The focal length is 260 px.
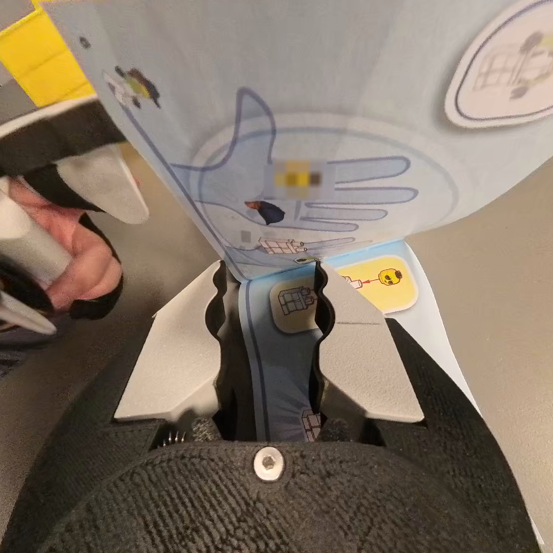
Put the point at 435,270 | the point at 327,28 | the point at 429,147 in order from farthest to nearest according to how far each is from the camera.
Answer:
1. the point at 435,270
2. the point at 429,147
3. the point at 327,28

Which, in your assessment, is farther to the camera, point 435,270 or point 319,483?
point 435,270

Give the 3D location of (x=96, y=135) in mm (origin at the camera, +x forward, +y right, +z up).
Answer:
(103, -72, 56)

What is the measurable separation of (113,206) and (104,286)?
0.058m

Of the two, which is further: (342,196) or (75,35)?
(342,196)

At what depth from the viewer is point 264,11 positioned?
39 millimetres

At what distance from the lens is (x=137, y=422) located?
6.0 cm

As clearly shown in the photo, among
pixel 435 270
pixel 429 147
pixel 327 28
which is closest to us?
pixel 327 28

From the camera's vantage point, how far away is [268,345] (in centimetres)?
14.8

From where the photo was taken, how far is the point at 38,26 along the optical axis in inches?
8.38

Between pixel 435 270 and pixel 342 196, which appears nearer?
pixel 342 196

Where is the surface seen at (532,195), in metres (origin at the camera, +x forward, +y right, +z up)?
(0.148, 0.143, 0.044)

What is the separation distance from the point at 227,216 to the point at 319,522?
0.272ft

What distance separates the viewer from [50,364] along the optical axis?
0.187 m

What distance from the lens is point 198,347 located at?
0.080m

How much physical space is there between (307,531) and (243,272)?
11.8 centimetres

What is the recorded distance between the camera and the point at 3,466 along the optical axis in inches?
6.33

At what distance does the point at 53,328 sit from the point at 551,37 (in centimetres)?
17.3

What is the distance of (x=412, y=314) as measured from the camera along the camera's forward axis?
0.136 meters

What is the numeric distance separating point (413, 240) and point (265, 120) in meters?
0.131

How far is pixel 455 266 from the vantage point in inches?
5.62

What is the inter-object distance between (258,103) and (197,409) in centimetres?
7.3

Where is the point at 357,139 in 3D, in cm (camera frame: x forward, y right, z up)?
(5.9, 1.8, 3.0)
